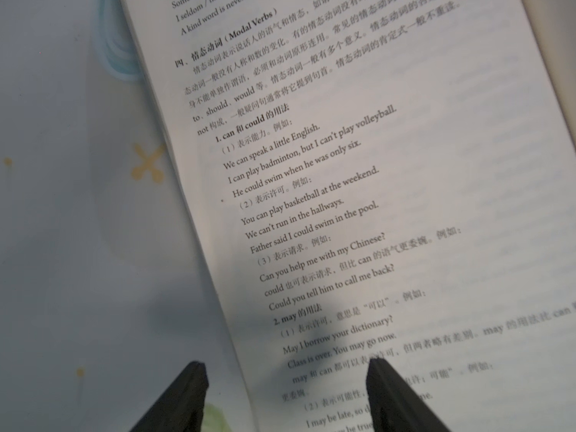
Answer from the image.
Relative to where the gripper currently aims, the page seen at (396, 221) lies 4.9 centimeters right and 3.1 centimeters up.
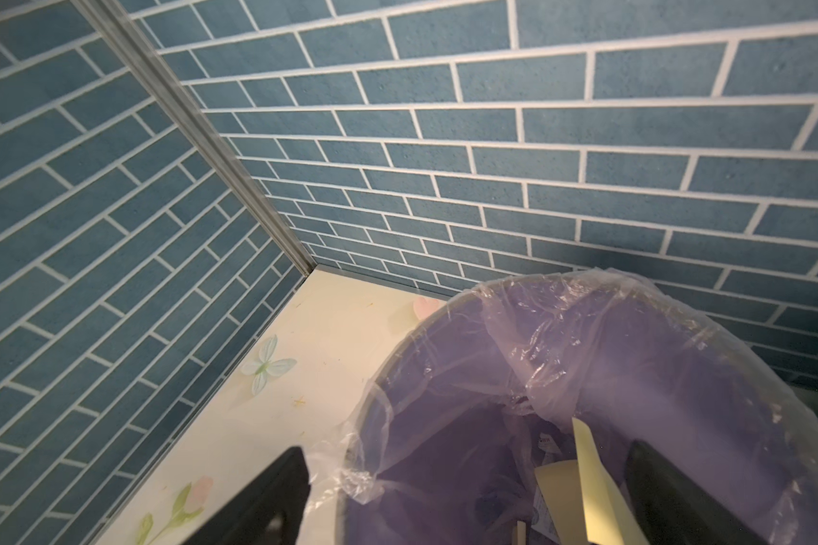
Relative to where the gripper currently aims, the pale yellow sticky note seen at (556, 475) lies 10.3 centimeters right and 24.5 centimeters down.
